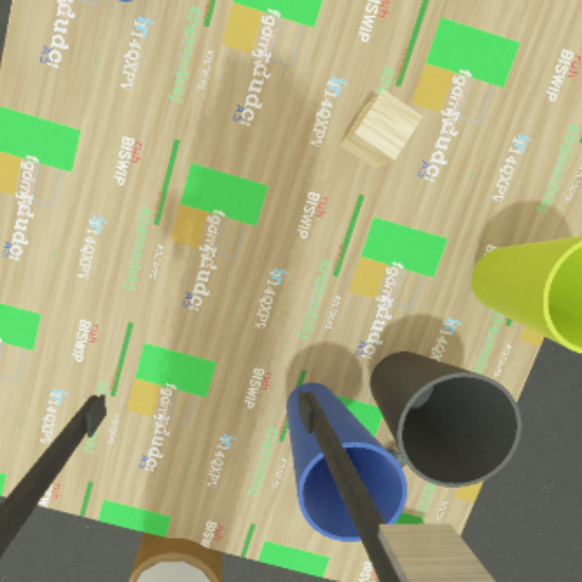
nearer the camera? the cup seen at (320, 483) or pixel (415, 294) The cup seen at (320, 483).
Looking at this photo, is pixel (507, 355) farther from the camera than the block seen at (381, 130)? Yes.
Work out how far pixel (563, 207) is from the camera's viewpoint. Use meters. 0.351 meters.
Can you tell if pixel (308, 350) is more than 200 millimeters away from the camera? Yes.
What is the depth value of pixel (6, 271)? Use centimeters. 27.3 centimeters.
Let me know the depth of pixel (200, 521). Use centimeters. 34.0 centimeters.
